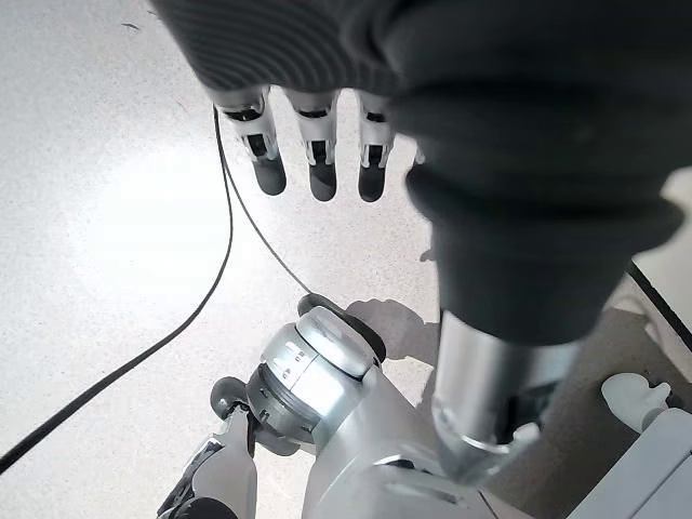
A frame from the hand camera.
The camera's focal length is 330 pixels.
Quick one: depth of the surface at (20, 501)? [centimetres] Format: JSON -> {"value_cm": 63.7}
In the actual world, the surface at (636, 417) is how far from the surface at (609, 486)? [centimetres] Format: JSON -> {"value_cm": 14.7}
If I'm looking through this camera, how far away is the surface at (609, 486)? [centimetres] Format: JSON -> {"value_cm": 60.5}
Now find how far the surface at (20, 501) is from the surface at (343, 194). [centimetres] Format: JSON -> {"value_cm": 85.5}
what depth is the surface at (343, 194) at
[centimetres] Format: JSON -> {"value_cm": 66.1}
